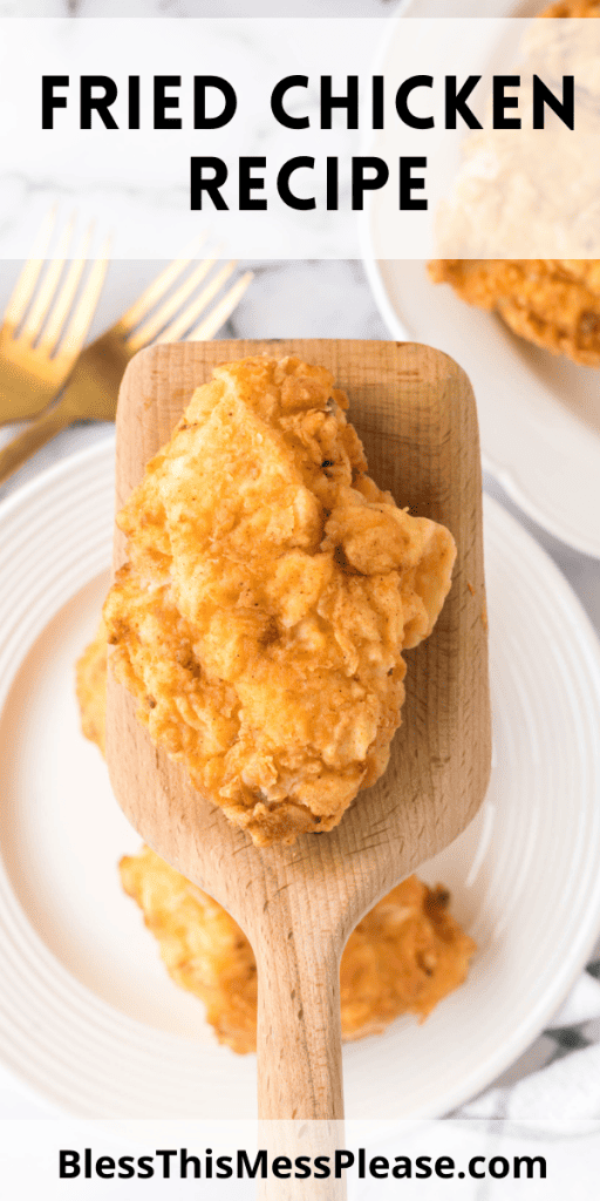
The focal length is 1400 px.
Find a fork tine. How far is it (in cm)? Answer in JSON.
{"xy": [66, 296], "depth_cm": 51.6}
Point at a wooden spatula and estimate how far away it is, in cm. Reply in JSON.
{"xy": [425, 748], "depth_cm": 37.5}
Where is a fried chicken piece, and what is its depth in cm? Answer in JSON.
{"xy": [270, 598], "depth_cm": 33.6}
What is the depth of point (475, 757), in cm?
38.1
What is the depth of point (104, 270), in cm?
52.0
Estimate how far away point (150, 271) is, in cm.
52.1
